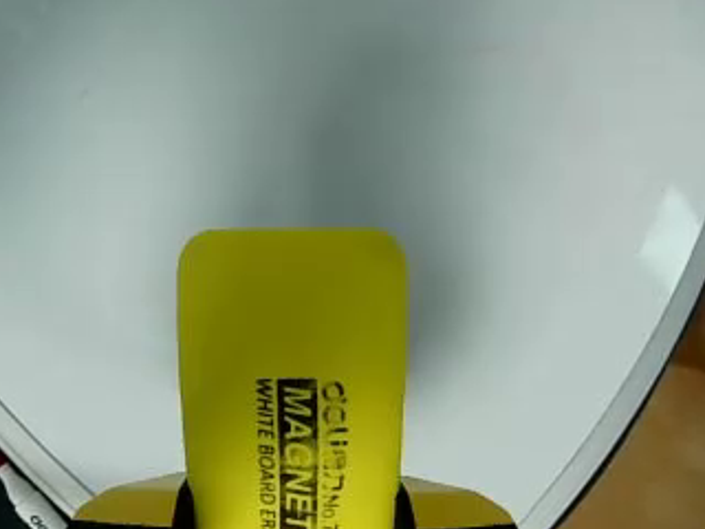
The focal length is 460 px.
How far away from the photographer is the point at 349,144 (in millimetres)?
171

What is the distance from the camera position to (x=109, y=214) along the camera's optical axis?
0.156m

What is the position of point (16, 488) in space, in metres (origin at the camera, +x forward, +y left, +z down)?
(0.140, 0.138, 0.095)

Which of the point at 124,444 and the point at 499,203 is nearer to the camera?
the point at 124,444

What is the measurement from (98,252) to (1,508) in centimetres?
13.0

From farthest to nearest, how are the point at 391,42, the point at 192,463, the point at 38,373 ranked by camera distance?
the point at 391,42 → the point at 38,373 → the point at 192,463

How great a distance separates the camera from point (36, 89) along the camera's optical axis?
0.155 m

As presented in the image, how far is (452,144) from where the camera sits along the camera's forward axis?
0.177m

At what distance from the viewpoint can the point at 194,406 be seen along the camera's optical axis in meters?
0.085

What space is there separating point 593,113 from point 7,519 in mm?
327

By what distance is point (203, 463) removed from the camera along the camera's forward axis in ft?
0.273

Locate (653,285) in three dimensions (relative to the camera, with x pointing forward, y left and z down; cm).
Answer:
(18.9, -14.5, 0.8)

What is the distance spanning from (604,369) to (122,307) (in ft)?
0.662

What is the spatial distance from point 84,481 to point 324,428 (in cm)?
12.8

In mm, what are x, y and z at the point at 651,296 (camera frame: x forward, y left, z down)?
(188, -143, 13)

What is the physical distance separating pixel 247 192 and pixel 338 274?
84 millimetres

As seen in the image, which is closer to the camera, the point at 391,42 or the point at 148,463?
the point at 148,463

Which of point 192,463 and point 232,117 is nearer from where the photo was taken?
point 192,463

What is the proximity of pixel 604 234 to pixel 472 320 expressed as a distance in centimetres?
7.6

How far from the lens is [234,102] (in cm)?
16.6

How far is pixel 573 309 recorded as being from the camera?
0.180 metres

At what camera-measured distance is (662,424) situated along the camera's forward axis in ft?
0.636

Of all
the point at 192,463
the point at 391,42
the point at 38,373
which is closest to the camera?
the point at 192,463
